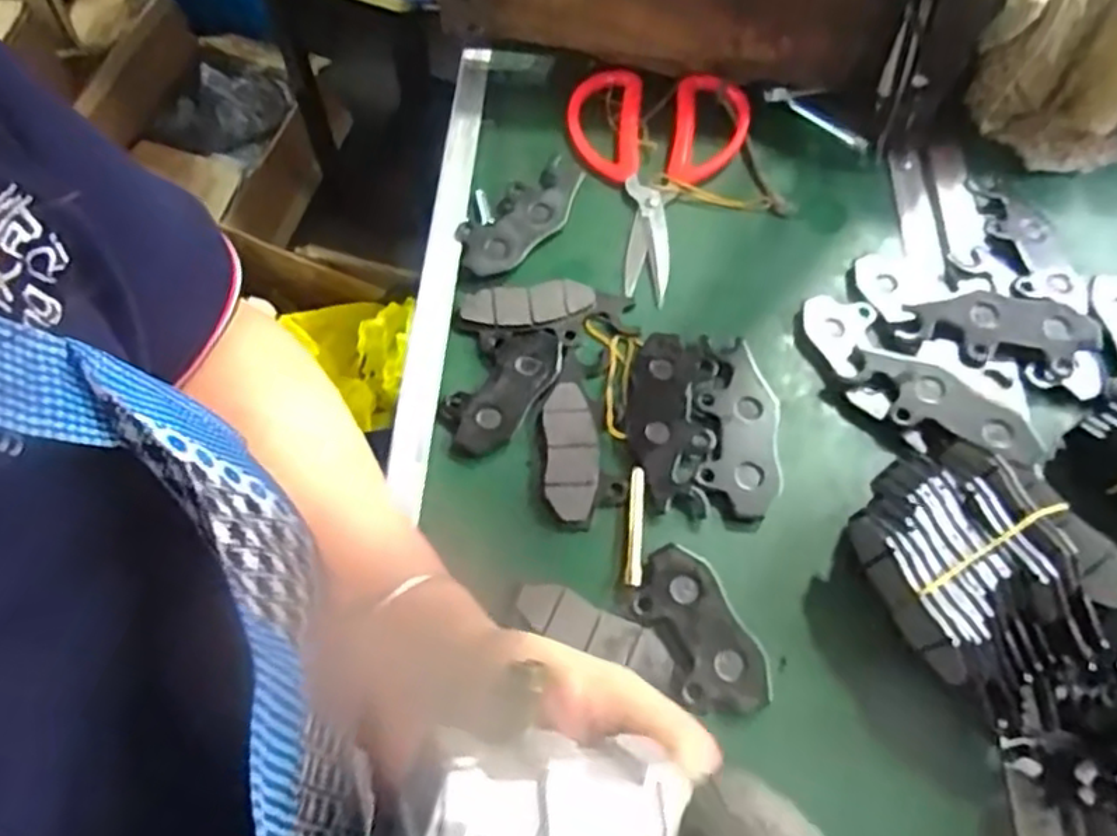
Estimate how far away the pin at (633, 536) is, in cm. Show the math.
Edge pixels: (638, 466), (631, 590)
Actual size ≈ 5.8 cm
Size in pixels = √((638 − 631)² + (590 − 466)²) = 124 px
Focal length ≈ 810 px
Depth = focal length × actual size ÷ size in pixels = 810 × 5.8 ÷ 124 = 37.9 cm
